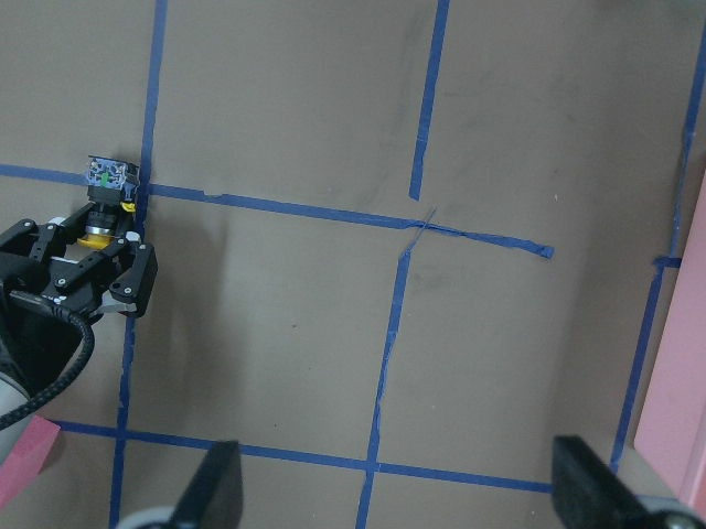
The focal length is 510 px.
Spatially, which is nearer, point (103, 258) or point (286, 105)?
point (103, 258)

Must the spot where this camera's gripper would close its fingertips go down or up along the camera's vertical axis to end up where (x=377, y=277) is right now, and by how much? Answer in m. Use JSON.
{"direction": "up", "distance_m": 0.048}

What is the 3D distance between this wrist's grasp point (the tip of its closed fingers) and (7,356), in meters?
0.267

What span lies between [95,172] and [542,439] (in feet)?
1.552

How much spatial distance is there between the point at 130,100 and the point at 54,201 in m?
0.114

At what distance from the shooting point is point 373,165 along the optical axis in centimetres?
45.8

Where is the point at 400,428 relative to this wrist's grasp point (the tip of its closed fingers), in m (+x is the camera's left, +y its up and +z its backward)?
(-0.032, -0.097, -0.330)

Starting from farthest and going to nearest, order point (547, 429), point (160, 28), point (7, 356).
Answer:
point (547, 429), point (160, 28), point (7, 356)

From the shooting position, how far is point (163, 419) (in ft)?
1.599

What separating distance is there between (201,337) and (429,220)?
237mm

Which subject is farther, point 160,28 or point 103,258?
point 160,28

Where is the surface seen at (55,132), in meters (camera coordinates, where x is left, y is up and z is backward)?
(0.265, 0.118, -0.452)

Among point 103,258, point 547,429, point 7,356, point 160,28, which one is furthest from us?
point 547,429

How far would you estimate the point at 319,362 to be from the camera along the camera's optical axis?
48.1 cm

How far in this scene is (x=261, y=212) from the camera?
46.3 centimetres

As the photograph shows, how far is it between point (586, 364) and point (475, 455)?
0.448 feet

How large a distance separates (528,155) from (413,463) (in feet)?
1.012

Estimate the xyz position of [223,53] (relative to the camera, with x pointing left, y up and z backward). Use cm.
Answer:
(11.4, 18.5, -44.4)

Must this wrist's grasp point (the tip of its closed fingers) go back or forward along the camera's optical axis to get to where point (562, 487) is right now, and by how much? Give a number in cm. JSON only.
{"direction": "back", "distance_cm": 2.2}

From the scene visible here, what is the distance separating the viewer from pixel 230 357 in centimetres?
48.0

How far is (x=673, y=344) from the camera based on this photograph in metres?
0.460

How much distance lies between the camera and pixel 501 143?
17.95 inches

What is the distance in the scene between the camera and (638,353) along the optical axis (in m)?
0.482

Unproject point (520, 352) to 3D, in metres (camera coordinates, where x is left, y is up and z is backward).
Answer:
(-0.156, -0.081, -0.481)

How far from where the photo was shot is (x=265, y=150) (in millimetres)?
455

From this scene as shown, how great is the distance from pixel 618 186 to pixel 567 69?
11.4 cm
